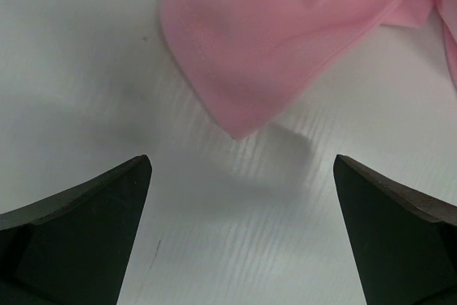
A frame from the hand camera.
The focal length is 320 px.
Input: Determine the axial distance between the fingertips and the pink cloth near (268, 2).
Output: About 6.8 cm
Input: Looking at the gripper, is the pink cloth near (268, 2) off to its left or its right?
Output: Right
